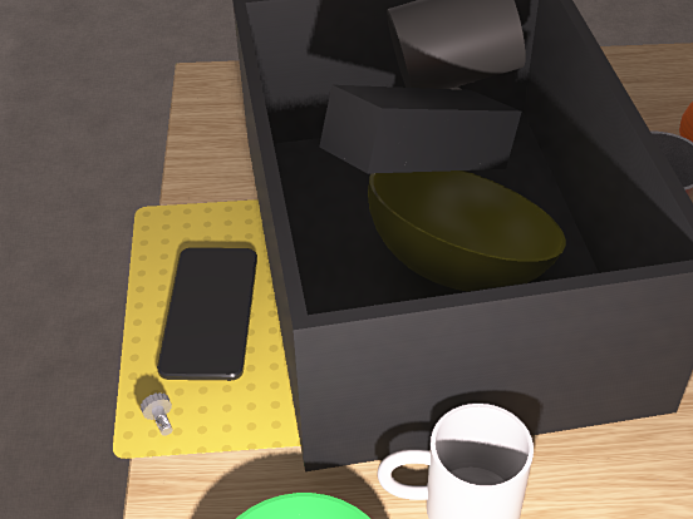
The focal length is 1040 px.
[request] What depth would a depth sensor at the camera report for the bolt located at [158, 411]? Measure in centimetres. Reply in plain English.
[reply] Depth: 81.8 cm.
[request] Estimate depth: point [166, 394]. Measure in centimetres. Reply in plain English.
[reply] Point [166, 394] sits about 85.0 cm away.
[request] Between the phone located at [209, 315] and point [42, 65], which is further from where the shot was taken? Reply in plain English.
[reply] Point [42, 65] is the more distant one.
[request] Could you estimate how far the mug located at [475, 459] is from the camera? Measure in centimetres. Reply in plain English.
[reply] 78.5 cm.
